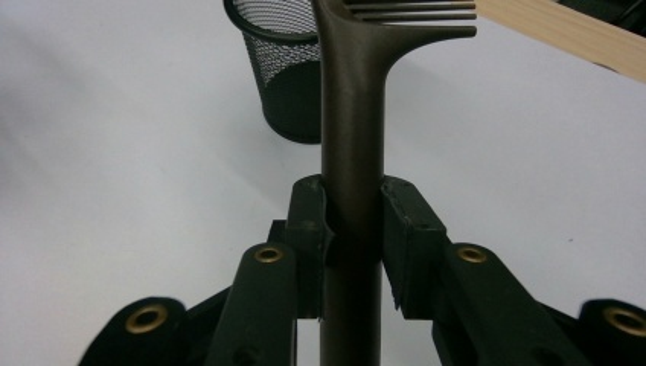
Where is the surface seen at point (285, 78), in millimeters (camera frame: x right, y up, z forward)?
(-22, 61, 195)

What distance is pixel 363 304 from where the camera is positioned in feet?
0.282

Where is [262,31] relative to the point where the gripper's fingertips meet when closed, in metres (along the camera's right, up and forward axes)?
(-0.039, 0.083, 0.054)

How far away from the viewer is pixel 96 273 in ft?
0.693

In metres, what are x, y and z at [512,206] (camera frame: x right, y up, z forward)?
(0.129, -0.016, 0.223)

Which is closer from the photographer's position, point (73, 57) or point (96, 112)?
point (96, 112)

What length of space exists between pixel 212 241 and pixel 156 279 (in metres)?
0.041

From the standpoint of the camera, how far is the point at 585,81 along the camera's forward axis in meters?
0.268

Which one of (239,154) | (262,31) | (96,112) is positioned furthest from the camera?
(96,112)

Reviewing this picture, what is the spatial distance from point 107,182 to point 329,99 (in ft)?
0.754

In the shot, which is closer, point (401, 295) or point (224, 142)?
point (401, 295)

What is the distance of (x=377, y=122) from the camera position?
81mm

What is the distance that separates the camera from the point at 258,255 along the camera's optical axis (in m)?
0.068

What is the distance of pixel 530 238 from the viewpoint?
0.212 metres

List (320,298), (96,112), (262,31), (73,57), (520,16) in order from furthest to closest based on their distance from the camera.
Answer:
(520,16) → (73,57) → (96,112) → (262,31) → (320,298)

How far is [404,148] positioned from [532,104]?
112 millimetres

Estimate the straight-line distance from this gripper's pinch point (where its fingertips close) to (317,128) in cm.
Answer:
13.4

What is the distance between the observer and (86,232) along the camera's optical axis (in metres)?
0.224

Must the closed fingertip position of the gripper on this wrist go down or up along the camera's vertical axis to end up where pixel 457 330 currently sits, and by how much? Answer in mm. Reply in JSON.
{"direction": "down", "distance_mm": 22}

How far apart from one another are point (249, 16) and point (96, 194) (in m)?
0.166

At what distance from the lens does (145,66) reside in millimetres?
296

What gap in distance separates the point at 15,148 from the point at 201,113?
14.6 cm

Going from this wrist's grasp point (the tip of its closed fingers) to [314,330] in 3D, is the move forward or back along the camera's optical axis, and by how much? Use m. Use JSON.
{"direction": "forward", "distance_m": 0.080}

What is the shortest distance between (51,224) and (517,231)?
1.035 ft

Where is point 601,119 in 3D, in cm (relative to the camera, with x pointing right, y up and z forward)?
(21.3, 4.8, 25.1)

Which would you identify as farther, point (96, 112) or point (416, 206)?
point (96, 112)

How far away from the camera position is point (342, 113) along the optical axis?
77 millimetres
